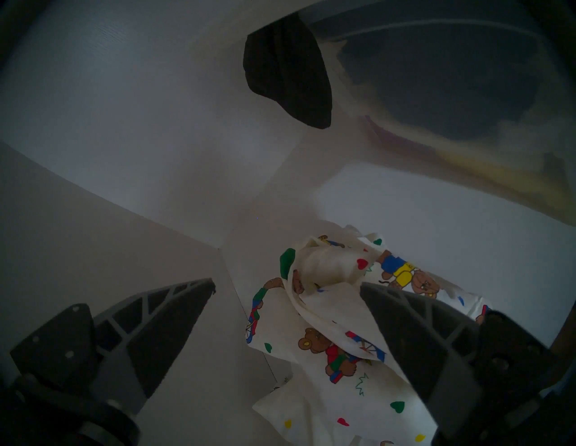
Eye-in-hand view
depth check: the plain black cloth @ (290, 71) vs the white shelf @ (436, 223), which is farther white shelf
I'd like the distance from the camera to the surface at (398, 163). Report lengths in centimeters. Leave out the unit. 29.7
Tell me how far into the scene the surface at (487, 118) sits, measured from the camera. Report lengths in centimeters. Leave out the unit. 15.9
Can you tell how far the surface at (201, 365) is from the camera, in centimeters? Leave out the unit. 23.2
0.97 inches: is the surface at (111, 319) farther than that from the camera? yes
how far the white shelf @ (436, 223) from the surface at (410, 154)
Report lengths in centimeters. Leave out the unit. 11.1
